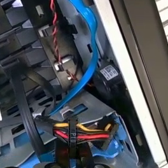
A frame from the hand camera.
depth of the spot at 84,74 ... 24.0 cm
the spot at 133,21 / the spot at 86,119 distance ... 8.9 cm
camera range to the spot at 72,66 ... 24.7 cm
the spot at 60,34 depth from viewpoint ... 23.4 cm
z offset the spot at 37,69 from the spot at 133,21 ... 5.9 cm
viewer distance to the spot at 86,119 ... 21.7 cm
